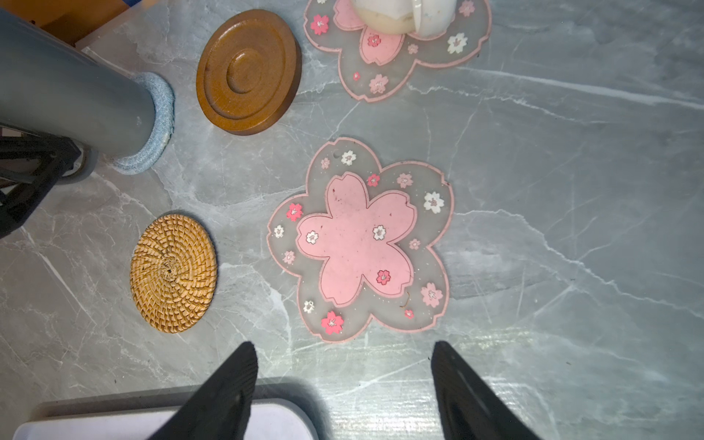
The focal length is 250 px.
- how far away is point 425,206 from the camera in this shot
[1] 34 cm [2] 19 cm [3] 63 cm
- 2
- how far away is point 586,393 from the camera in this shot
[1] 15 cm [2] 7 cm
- 1
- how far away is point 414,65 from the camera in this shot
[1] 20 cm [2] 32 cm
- 1
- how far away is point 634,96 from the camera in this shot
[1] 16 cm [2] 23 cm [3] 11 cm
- 1
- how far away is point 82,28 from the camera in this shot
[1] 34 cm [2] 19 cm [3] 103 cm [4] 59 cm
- 1
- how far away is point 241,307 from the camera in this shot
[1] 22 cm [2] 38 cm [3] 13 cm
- 1
